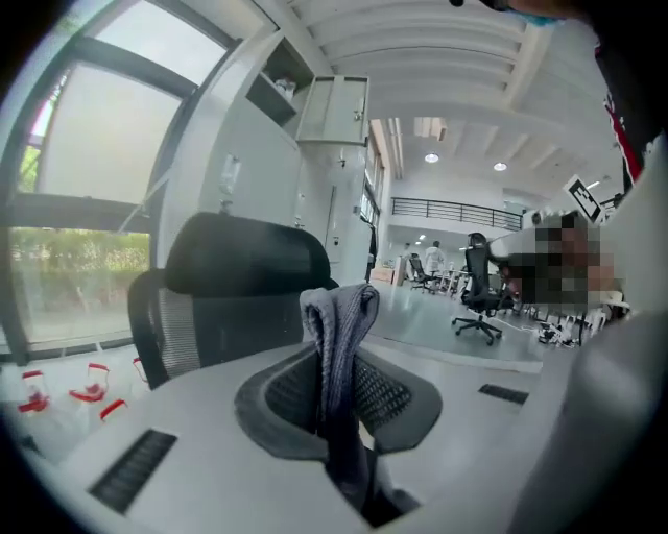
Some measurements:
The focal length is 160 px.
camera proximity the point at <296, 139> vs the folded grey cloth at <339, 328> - The folded grey cloth at <339, 328>
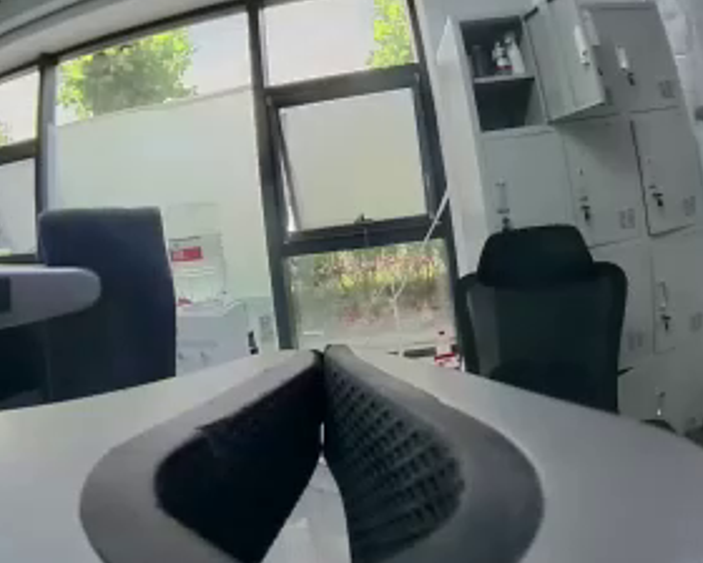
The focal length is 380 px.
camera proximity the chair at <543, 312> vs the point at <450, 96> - The chair at <543, 312>
